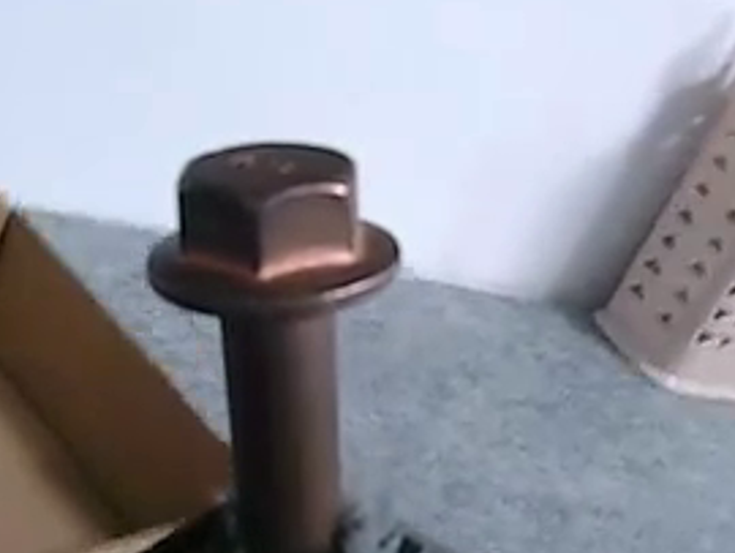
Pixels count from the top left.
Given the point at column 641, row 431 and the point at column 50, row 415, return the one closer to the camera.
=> the point at column 50, row 415
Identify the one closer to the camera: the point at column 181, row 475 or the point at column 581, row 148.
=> the point at column 181, row 475
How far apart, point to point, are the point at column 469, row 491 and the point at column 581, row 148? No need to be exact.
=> about 22 centimeters
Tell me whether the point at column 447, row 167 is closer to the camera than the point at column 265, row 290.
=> no
